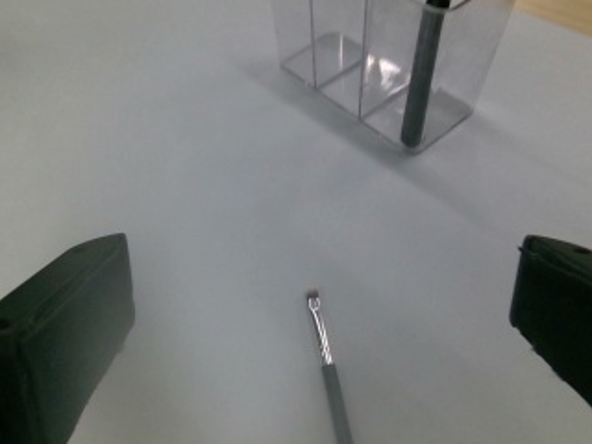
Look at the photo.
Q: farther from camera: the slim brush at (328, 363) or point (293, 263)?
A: That would be point (293, 263).
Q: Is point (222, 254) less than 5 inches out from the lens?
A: no
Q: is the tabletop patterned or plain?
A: plain, no pattern
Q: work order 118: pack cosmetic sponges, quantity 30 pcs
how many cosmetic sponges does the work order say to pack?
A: the work order says to pack 30 pcs.
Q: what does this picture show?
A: a small brush with a silver metal neck lies on a pale table between two dark gripper fingers, with a clear divided holder containing a dark stick behind it.
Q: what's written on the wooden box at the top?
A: it's not wooden, it's clear plastic
